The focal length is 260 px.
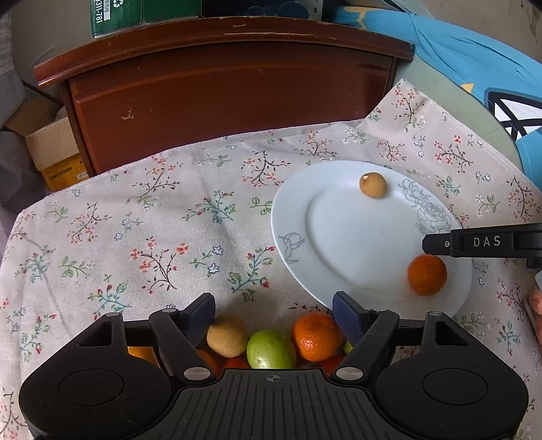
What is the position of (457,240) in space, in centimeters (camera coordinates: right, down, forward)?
(13.5, 1.3, 15.3)

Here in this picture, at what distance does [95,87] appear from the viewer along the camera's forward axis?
0.206 m

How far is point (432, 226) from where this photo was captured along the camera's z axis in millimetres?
238

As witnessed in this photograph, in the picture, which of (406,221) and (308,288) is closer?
(308,288)

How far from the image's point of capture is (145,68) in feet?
0.713

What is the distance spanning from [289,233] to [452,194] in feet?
0.822

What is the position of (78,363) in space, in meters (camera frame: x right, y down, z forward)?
(-0.056, 0.040, 0.051)

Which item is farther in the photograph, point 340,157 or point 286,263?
point 340,157

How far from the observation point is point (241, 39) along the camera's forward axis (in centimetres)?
22.5

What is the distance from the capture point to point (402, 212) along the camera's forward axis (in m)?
0.253

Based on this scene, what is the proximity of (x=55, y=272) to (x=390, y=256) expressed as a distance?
1.032 ft

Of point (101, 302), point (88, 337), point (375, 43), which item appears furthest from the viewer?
point (375, 43)

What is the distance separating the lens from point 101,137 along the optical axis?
0.247 m

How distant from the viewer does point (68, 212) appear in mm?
233

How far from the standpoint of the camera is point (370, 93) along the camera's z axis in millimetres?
351

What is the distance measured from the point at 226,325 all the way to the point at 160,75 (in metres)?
0.255

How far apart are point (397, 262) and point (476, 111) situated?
24.1 cm
